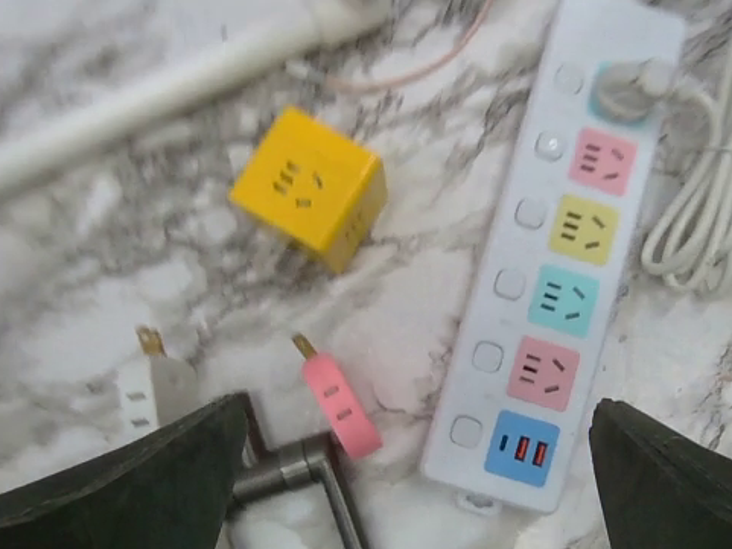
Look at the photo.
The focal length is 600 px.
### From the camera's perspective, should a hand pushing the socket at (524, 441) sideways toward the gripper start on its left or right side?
right

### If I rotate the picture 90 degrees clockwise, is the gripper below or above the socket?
above

